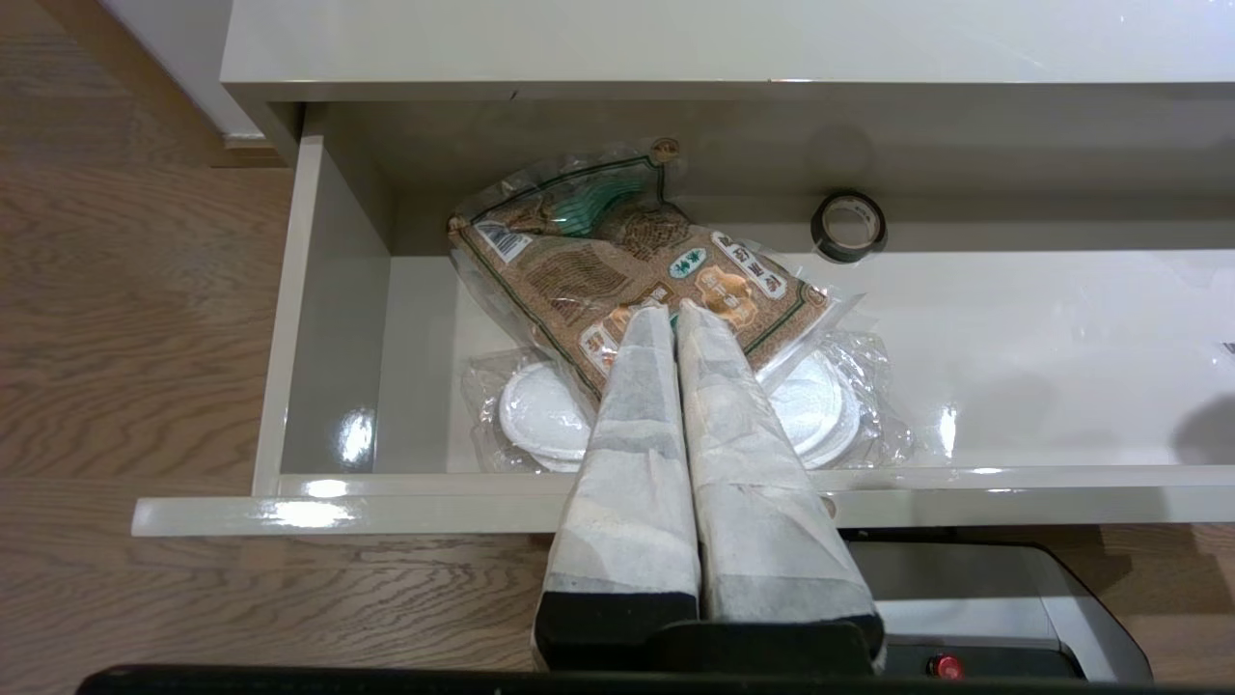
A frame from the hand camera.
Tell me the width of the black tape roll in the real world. About 2.6 inches.
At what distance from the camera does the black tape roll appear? About 23.8 inches.
